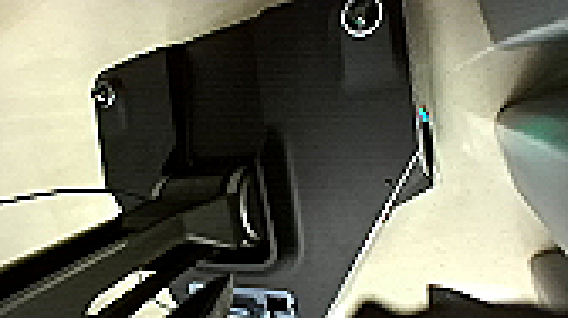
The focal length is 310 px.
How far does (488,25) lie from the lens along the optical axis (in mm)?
572

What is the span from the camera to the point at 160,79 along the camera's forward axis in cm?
59.9

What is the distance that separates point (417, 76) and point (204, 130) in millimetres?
457

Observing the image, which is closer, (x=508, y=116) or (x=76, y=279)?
(x=76, y=279)

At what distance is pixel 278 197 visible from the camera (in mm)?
498

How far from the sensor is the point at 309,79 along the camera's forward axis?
1.532ft

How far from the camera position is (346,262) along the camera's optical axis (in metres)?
0.47

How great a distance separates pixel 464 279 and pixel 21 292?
0.79 m

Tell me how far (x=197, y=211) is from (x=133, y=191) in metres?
0.34

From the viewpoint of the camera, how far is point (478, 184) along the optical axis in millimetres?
650

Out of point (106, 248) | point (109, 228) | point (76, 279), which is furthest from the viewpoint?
point (109, 228)

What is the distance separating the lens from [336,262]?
48.0cm

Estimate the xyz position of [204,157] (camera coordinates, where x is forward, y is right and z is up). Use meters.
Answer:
(0.593, -0.152, 0.003)

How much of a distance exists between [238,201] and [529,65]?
23.46 inches

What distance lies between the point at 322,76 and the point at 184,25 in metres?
0.59

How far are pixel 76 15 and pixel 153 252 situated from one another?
1067mm

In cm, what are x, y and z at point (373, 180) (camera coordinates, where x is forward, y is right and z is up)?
(44.2, 13.0, -3.2)

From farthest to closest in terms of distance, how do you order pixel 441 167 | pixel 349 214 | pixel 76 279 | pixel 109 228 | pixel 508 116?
1. pixel 441 167
2. pixel 508 116
3. pixel 349 214
4. pixel 109 228
5. pixel 76 279

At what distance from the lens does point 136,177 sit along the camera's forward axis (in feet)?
2.12

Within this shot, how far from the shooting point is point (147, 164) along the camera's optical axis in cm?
63.1

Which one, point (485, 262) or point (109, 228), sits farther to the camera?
point (485, 262)

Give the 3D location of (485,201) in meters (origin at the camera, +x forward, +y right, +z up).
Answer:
(0.652, 0.430, -0.091)

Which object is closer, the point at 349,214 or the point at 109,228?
the point at 109,228
